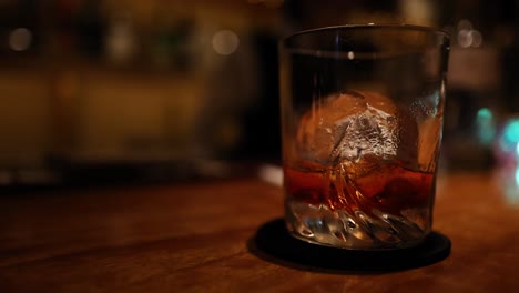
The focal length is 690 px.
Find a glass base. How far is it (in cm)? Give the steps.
Pixel: (356, 226)
Opposite edges: (285, 222), (428, 232)
Size in the image = √((428 - 285)² + (232 - 222)²) = 143 px
Actual size ≈ 7.3 cm
Distance from the camera = focal length × actual size / size in the image = 690 × 7.3 / 143 = 35.2 cm
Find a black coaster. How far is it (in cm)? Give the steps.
Pixel: (341, 256)
Opposite edges: (254, 245), (445, 256)
Size in the image = √((445 - 254)² + (256 - 245)²) = 191 px
Actual size ≈ 9.4 cm
Distance from the camera = focal length × actual size / size in the image = 690 × 9.4 / 191 = 34.0 cm
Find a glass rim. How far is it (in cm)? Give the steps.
Pixel: (369, 27)
Opposite edges: (281, 40), (445, 31)
Size in the image = √((445 - 281)² + (40 - 31)²) = 164 px
Actual size ≈ 8.6 cm
Distance from the camera = focal length × actual size / size in the image = 690 × 8.6 / 164 = 36.2 cm
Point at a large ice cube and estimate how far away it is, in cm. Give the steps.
Pixel: (357, 131)
Opposite edges: (298, 130), (417, 132)
Size in the image = √((417 - 298)² + (132 - 130)²) = 119 px
Actual size ≈ 6.1 cm
Distance from the camera = focal length × actual size / size in the image = 690 × 6.1 / 119 = 35.4 cm
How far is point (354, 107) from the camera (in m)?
0.361
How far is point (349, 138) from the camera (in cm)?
35.6
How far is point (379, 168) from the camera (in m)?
0.351
